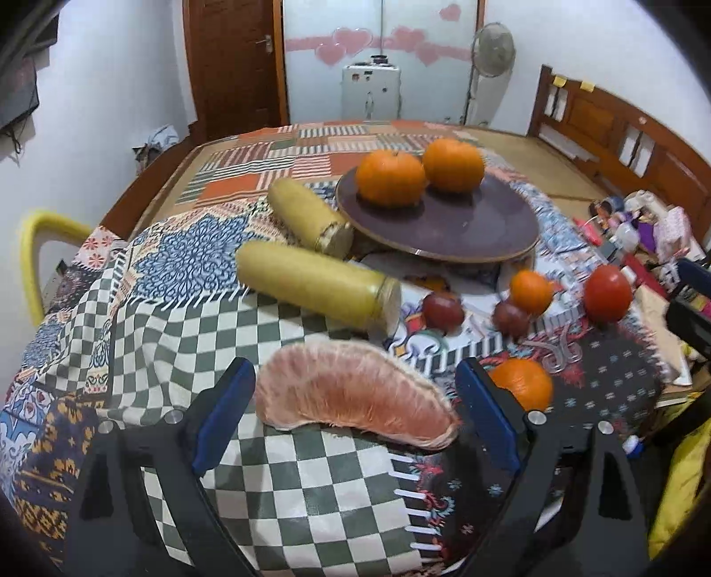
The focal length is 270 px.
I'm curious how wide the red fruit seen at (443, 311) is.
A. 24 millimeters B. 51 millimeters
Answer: A.
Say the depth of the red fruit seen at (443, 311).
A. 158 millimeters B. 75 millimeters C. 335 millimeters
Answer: A.
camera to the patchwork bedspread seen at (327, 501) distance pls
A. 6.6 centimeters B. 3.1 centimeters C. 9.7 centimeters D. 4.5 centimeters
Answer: C.
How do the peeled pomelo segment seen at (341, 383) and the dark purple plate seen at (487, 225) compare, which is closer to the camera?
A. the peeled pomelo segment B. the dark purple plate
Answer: A.
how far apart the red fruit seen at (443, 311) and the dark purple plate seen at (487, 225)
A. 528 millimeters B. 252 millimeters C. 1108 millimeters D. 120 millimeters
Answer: D.
